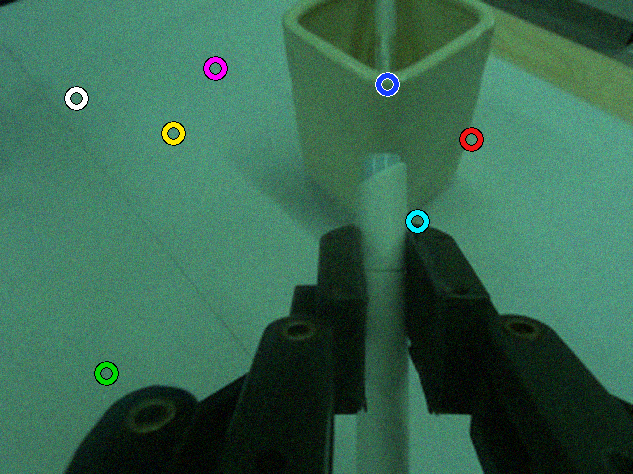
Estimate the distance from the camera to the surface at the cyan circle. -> 25.9cm
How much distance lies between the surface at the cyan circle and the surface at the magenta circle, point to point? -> 22.4cm
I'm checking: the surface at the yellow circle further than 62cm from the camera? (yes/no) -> No
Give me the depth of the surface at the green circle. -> 22.4cm
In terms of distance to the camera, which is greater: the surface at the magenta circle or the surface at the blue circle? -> The surface at the magenta circle
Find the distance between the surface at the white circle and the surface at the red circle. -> 31.1cm
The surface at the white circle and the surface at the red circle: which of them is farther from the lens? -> The surface at the white circle
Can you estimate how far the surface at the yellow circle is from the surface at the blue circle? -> 20.4cm
